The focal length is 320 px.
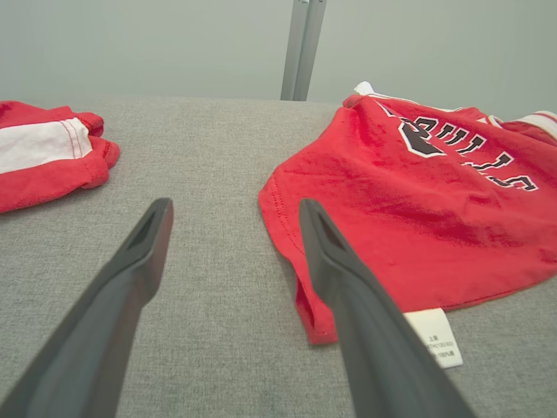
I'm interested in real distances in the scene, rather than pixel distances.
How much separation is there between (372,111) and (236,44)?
50.9 cm

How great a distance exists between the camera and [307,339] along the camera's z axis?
7.42 inches

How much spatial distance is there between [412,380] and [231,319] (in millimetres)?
140

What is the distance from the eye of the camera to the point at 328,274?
0.281 ft

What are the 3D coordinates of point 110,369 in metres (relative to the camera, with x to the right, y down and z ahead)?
(-0.035, 0.034, 0.061)

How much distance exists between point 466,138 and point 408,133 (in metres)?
0.133

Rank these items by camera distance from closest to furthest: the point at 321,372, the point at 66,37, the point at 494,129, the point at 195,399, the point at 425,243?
the point at 195,399
the point at 321,372
the point at 425,243
the point at 494,129
the point at 66,37

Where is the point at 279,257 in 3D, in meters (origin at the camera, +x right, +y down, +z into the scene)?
(0.000, 0.033, 0.223)

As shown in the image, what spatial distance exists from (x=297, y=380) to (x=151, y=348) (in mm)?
81

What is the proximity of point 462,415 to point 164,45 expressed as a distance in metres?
0.774

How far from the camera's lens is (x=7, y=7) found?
53.9 centimetres

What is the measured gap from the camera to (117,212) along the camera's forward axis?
0.744 feet

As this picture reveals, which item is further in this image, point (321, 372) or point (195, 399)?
point (321, 372)

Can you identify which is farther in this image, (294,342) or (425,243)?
(425,243)

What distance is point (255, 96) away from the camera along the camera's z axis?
2.518 ft

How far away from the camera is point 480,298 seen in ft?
0.733

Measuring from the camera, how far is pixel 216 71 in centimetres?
71.1

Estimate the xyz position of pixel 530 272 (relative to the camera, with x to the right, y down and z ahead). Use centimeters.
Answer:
(17.0, 4.3, 23.9)

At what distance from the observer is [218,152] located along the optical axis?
30.7cm

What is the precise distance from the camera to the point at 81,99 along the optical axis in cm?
38.6

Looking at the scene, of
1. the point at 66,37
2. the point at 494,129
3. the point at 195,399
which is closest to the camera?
the point at 195,399

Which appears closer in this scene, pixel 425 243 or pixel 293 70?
pixel 425 243

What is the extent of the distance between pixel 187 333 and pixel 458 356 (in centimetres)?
15.5
